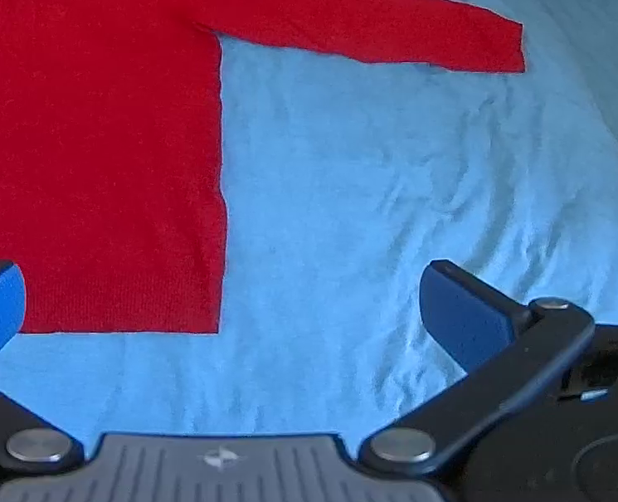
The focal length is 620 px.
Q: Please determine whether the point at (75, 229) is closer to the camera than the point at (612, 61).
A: yes
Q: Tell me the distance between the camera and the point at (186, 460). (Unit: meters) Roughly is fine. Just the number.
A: 0.06
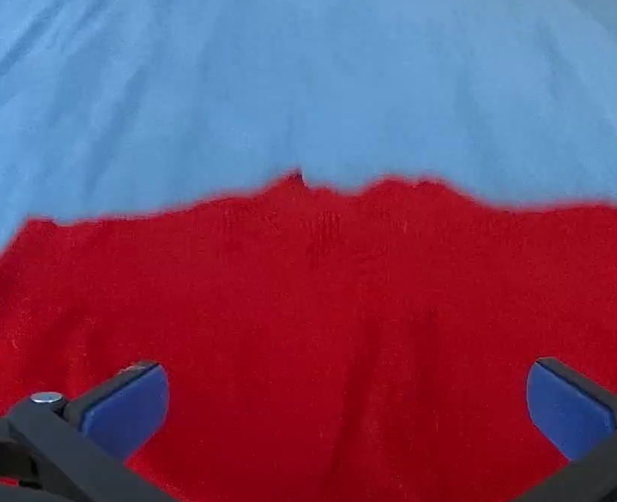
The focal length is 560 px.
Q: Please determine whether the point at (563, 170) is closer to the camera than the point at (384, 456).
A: no
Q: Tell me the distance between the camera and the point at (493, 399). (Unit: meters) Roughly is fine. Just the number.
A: 0.24
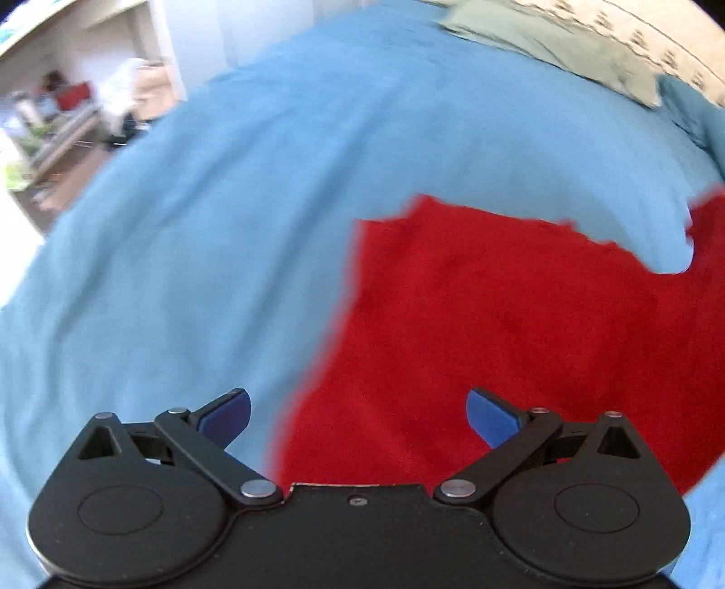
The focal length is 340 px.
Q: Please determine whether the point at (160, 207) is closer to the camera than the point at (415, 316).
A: no
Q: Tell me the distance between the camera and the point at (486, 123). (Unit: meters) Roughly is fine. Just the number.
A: 0.38
